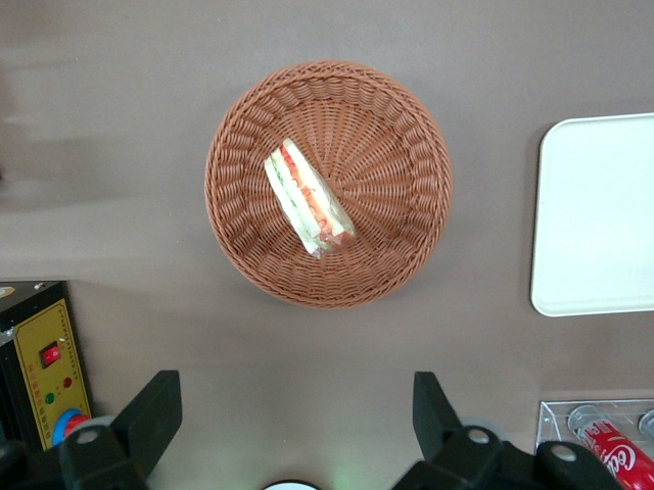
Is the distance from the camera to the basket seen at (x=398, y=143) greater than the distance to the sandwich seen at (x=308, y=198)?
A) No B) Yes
B
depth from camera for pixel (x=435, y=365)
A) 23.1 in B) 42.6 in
A
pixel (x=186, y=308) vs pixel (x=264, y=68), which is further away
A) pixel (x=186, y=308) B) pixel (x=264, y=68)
A
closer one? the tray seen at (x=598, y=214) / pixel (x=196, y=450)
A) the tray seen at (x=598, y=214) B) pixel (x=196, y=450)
A
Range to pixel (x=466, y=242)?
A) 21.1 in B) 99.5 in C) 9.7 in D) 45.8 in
A
